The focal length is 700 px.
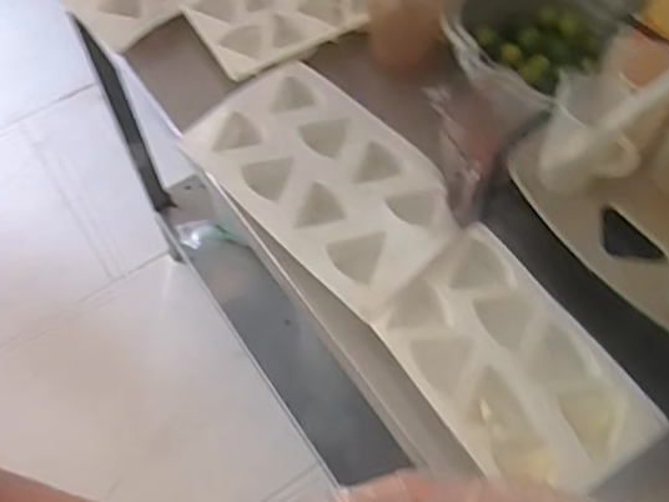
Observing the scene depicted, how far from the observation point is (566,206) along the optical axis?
55.0cm

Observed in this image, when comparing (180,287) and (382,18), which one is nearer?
(382,18)

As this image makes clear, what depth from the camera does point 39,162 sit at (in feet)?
5.519

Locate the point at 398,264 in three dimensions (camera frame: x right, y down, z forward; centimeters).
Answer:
(5.6, 1.1, 62.0)

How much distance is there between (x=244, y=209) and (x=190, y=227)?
67.0 cm

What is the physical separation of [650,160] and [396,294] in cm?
23.1

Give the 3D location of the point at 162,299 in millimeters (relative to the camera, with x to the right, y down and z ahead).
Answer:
(-374, 105, 1525)

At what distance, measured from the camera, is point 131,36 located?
2.593ft

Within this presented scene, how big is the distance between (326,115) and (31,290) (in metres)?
1.052

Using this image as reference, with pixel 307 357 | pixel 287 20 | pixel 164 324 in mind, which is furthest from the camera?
pixel 164 324

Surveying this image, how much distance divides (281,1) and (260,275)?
637 mm

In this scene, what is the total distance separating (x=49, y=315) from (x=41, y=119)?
1.723 feet

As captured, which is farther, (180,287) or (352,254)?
(180,287)

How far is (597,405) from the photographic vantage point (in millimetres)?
561

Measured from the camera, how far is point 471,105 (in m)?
0.650

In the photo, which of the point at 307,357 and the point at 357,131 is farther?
the point at 307,357

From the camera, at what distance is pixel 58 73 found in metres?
1.884

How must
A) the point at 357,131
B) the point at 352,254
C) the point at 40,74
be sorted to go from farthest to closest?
the point at 40,74 → the point at 357,131 → the point at 352,254

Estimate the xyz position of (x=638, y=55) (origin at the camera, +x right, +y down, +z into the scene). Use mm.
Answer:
(220, -142, 517)

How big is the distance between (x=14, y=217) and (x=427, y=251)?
132.9 cm

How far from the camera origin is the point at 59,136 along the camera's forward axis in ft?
5.551

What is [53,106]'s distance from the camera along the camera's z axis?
172.1 centimetres

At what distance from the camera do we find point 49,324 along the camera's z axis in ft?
4.801
